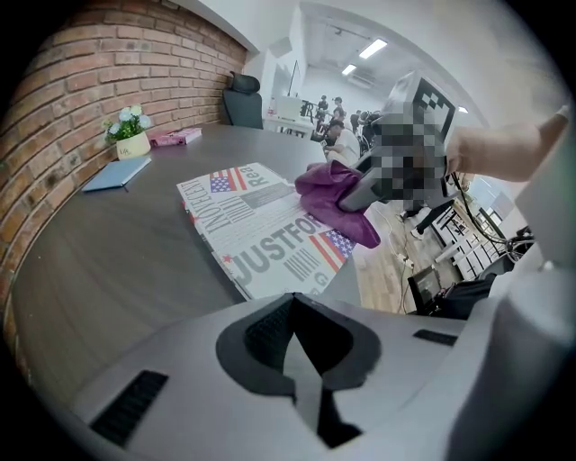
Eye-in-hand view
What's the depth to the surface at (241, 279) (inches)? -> 4.4
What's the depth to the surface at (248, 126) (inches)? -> 39.3
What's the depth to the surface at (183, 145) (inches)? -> 14.9
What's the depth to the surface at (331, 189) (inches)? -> 6.7
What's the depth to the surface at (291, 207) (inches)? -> 7.7
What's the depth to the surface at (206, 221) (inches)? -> 5.7
